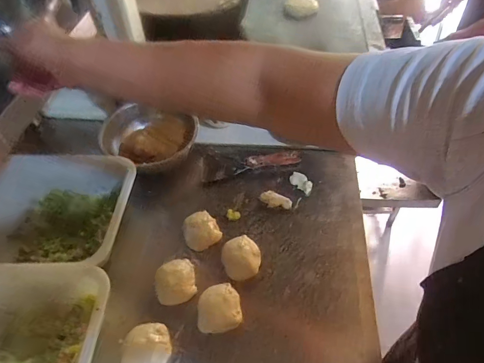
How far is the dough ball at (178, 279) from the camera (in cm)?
60.9
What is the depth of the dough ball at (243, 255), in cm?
64.0
